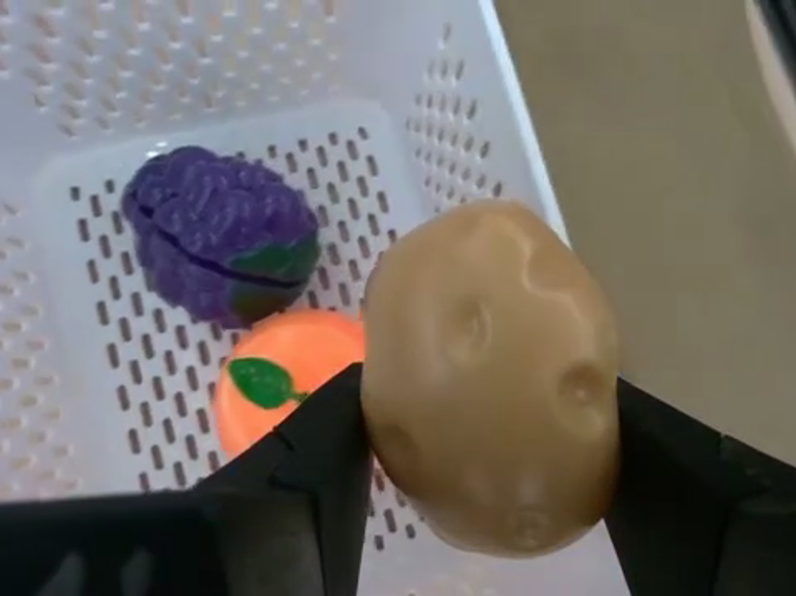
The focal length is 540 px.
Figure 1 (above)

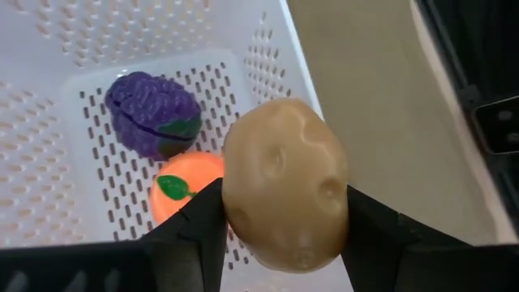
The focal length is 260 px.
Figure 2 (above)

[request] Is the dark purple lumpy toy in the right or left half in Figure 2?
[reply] left
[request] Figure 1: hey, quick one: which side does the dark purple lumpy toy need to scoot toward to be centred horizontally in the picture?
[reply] right
